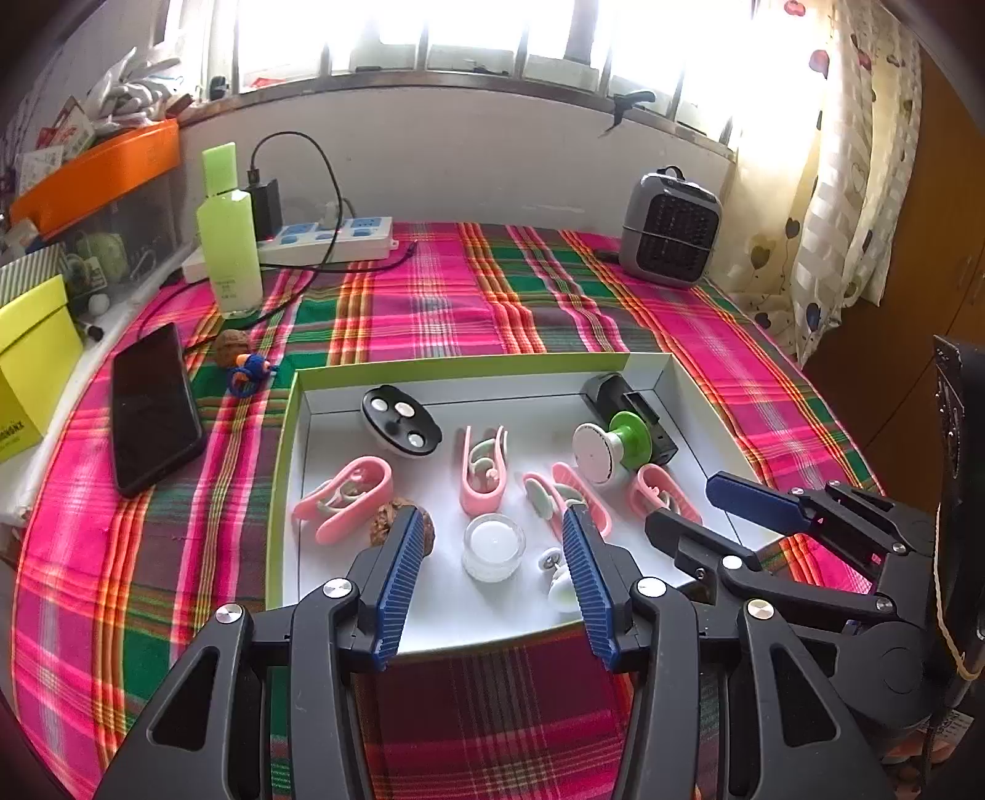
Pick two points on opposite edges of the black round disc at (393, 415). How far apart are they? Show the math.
Actual size ≈ 4.7 cm
Edges: (366, 393), (435, 449)
Apparent size = √((435 − 366)² + (449 − 393)²) = 89 px
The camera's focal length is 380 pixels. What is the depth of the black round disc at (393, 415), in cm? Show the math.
Distance = focal length × actual size ÷ apparent size = 380 × 4.7 ÷ 89 = 20.1 cm
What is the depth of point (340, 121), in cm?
37.7
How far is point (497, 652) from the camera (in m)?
0.138
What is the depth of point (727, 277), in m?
0.603
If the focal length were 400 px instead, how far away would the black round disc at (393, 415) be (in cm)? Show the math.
Distance = focal length × actual size ÷ apparent size = 400 × 4.7 ÷ 89 = 21.1 cm
